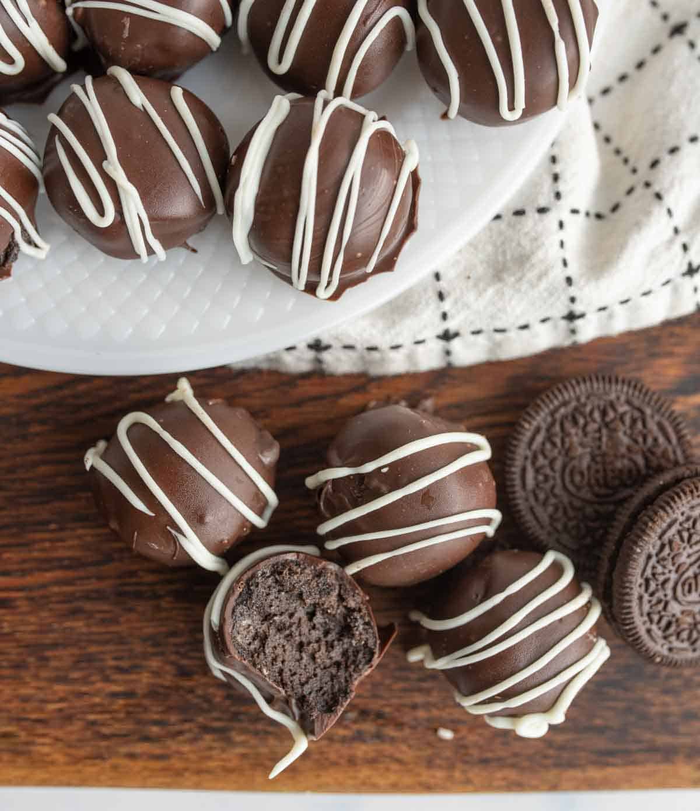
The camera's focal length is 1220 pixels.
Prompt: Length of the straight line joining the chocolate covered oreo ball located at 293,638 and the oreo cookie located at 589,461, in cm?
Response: 8.2

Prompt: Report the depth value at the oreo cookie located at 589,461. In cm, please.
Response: 29.3

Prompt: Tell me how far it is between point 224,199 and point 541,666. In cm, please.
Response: 12.4

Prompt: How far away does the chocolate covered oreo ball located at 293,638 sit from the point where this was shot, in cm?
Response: 27.8

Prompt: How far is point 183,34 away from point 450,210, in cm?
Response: 6.8

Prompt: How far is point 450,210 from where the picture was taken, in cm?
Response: 27.0

